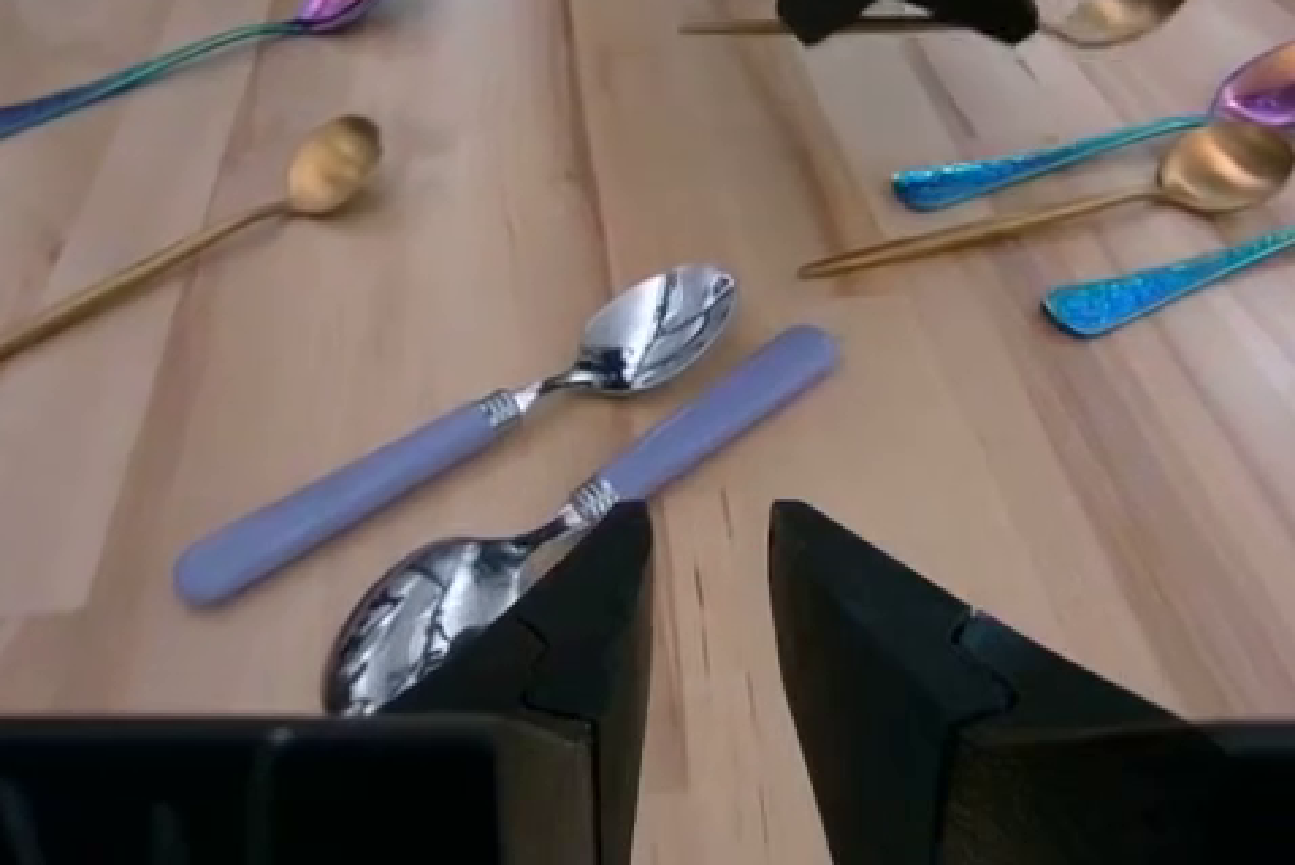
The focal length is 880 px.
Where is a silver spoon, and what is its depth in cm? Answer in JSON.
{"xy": [654, 332], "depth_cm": 24.9}
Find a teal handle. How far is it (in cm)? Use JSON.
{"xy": [1093, 307], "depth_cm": 27.2}
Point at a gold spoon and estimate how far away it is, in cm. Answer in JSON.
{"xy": [334, 161], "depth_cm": 30.5}
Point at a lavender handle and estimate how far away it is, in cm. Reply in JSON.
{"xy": [792, 361], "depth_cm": 25.6}
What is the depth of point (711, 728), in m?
0.193
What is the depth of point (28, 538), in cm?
22.6
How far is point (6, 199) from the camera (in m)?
0.319
